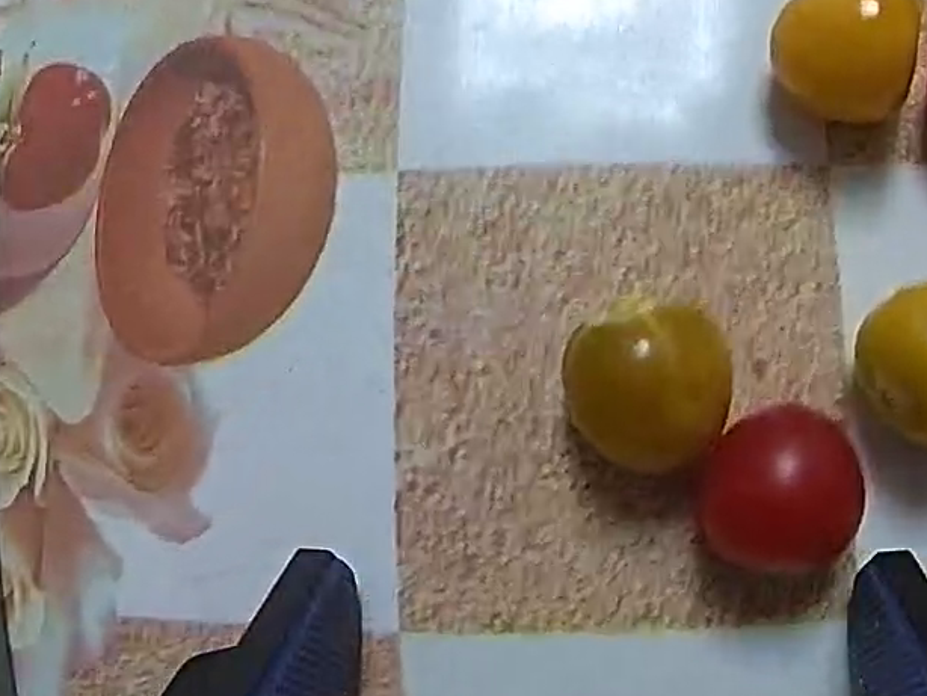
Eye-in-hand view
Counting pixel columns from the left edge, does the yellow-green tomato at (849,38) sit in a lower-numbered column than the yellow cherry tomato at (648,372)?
no
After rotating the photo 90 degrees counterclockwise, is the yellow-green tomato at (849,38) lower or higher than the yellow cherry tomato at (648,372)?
higher
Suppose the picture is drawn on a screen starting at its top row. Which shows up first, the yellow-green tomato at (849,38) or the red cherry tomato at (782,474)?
the yellow-green tomato
